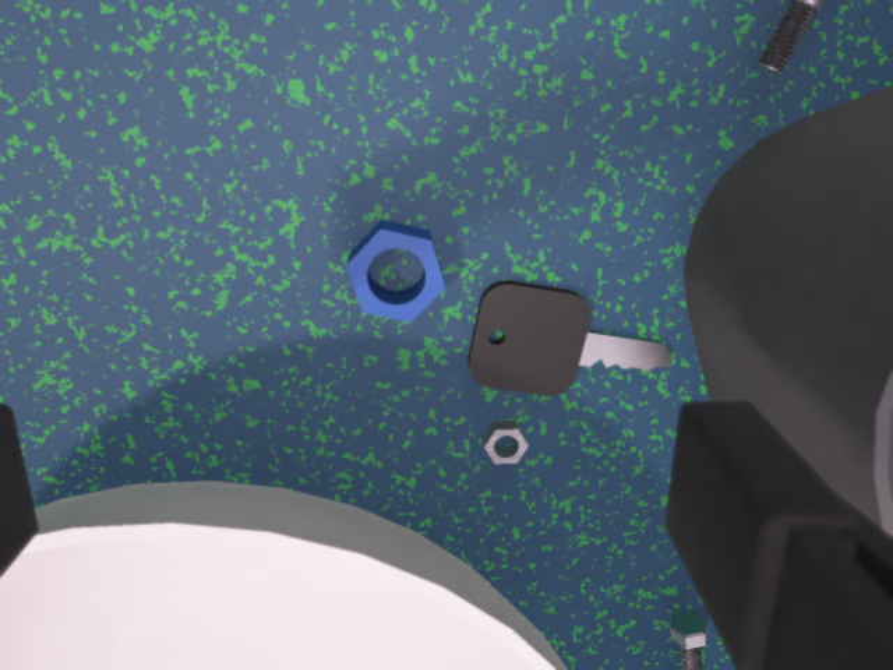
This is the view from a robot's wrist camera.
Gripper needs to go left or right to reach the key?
Right, no doubt.
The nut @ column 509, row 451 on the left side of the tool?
no
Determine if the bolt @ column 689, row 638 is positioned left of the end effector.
no
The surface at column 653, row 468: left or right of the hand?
The answer is right.
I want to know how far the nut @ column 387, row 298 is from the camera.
167 millimetres, roughly.
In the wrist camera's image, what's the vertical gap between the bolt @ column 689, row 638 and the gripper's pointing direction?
Moving 101 millimetres down aligns it.
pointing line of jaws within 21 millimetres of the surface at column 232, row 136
no
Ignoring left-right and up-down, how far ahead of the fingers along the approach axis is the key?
Estimated 81 millimetres.
